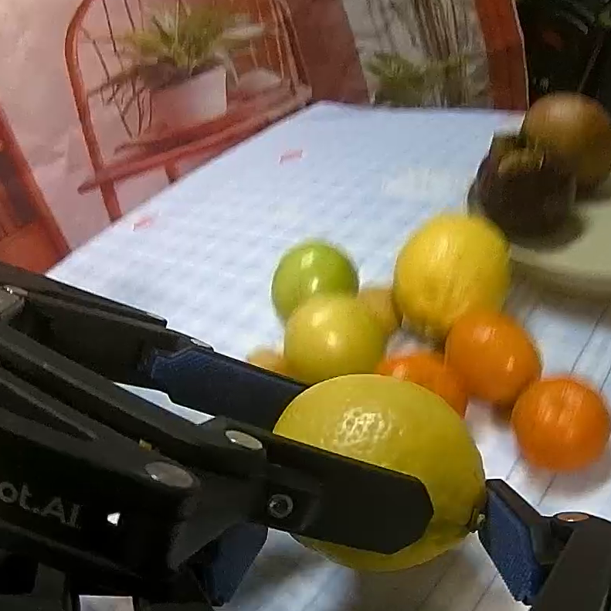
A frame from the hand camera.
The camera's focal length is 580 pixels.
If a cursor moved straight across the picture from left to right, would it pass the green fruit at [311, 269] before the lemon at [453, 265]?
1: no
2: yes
2
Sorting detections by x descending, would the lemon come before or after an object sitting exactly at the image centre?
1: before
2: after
1
